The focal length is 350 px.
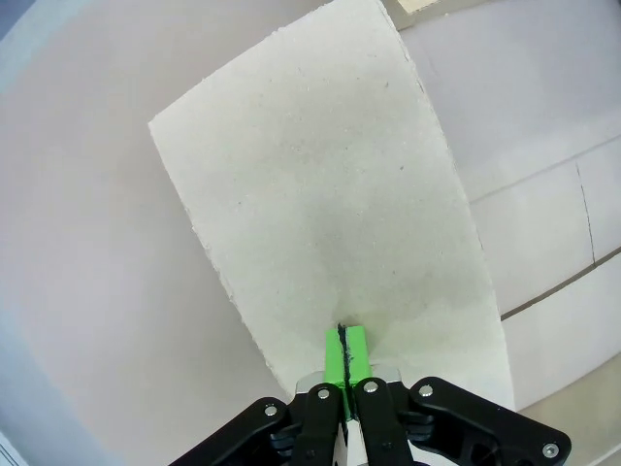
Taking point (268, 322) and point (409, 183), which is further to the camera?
point (268, 322)

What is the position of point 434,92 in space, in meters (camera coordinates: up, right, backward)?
(0.093, 0.081, -0.204)

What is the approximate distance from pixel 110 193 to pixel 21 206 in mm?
128

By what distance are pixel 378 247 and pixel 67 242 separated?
283 mm

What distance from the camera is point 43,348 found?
0.32 m

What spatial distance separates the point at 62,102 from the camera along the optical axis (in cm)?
23.3

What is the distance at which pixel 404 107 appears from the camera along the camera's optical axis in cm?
11.7

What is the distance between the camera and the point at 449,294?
134mm

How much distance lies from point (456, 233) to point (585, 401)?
0.28 meters

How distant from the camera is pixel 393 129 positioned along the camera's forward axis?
0.12 meters

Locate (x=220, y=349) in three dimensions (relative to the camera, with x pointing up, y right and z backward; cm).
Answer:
(-9.5, -7.4, -27.9)

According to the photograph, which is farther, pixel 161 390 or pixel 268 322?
pixel 161 390

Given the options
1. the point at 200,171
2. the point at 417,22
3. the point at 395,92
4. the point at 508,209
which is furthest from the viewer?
the point at 508,209

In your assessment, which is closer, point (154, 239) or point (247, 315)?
point (247, 315)

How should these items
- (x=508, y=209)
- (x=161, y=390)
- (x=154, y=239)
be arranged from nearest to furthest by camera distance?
(x=508, y=209) < (x=154, y=239) < (x=161, y=390)

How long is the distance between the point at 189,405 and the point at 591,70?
1.502ft

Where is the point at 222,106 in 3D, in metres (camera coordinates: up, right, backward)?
(0.052, -0.034, -0.130)

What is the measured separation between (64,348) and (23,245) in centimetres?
12.2

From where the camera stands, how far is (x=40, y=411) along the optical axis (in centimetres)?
36.8

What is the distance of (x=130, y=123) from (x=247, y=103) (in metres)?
0.16

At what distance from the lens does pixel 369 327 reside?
0.476ft

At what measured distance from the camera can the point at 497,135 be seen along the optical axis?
20.7 cm

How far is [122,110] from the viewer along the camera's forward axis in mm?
230
